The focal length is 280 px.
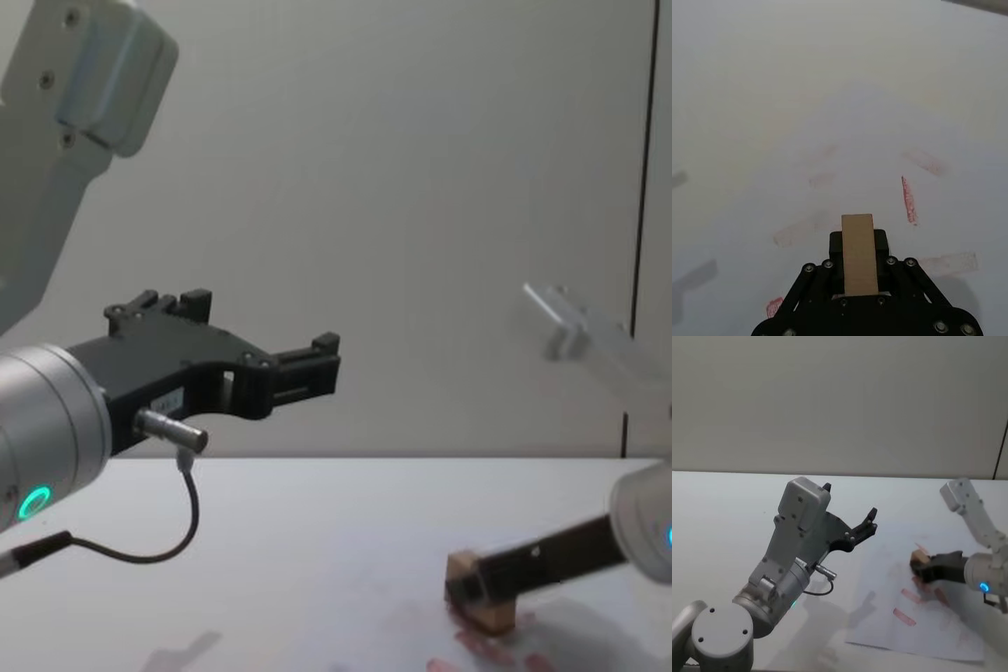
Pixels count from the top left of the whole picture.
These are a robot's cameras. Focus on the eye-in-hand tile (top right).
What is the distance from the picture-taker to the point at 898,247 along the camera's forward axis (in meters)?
0.19

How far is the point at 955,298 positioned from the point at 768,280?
0.12 meters

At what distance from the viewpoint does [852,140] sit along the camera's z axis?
0.23m

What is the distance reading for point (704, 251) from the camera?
0.21 meters

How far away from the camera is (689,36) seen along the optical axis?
1.099 feet

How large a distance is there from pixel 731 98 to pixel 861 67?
0.13 meters

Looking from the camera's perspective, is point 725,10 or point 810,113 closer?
point 810,113

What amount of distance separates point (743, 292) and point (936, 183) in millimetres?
156

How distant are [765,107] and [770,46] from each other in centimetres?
8.7

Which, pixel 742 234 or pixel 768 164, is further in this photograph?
pixel 768 164

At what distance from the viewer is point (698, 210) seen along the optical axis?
0.22m

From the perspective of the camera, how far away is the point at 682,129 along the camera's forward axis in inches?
10.47

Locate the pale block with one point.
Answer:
(858, 254)

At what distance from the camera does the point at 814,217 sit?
0.20 meters

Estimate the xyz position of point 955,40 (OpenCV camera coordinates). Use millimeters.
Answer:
(115, -126, 268)

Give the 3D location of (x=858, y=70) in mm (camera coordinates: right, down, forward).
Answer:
(18, -95, 268)

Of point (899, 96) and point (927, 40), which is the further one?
point (927, 40)

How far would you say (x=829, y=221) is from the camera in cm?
20.3
